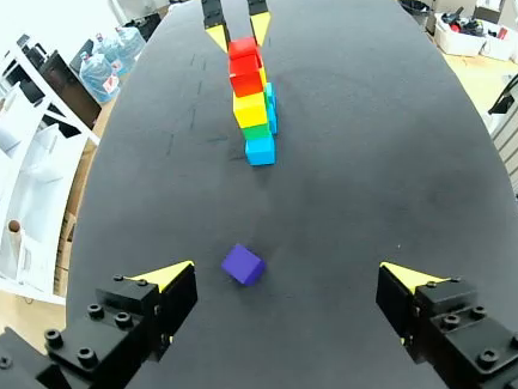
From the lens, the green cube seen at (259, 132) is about 28.7 centimeters away.
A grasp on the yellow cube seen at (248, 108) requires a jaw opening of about 3.4 centimeters.
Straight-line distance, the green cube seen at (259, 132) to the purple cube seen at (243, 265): 14.8 centimeters.
